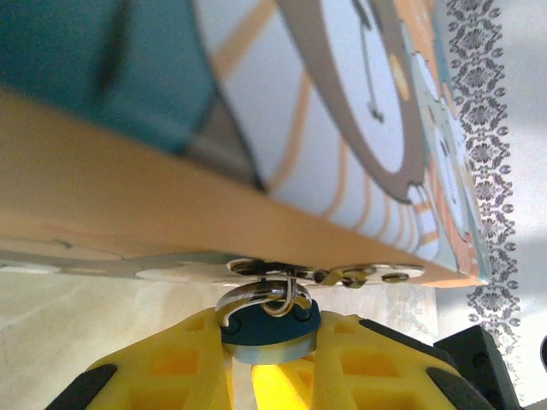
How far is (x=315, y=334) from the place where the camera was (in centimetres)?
8.0

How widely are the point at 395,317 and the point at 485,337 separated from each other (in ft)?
0.691

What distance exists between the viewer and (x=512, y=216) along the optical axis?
1.678 feet

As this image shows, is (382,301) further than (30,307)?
Yes

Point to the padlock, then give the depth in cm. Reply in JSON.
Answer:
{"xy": [272, 329], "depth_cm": 7.7}

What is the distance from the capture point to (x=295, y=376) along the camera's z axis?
3.93 inches

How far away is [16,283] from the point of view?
83mm

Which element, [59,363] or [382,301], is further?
[382,301]

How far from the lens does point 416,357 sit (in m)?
0.067

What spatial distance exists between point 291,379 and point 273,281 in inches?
1.72

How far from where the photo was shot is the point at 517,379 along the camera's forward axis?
1.714ft

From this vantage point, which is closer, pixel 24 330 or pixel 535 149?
pixel 24 330

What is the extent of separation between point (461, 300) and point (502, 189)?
193 mm

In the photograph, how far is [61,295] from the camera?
0.091 metres

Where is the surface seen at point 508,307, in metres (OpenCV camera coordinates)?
(0.378, 0.156, 0.521)

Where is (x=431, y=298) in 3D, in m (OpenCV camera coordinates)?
(0.239, 0.133, 0.489)

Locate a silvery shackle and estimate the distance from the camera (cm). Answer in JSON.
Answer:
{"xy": [261, 297], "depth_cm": 7.2}

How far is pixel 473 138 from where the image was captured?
1.750 feet
